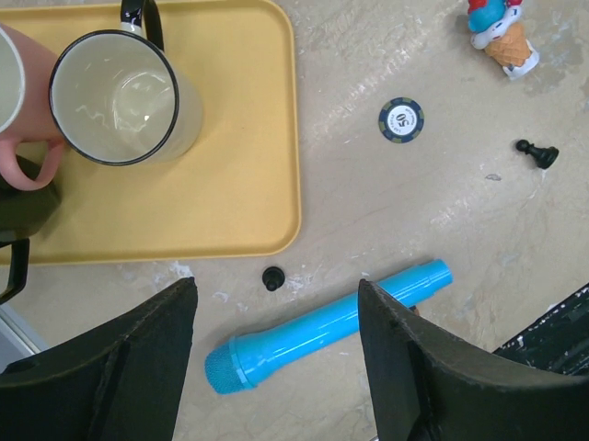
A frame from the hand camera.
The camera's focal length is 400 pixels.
### Looking at this photo, what's the depth of point (6,165)?
Roughly 0.267 m.

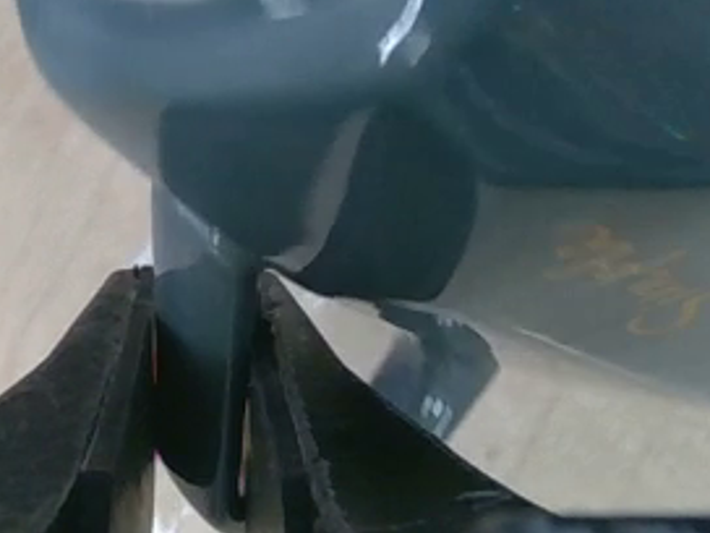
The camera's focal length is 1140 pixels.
### Looking at this photo, what's the depth of point (379,489)?
Roughly 0.077 m.

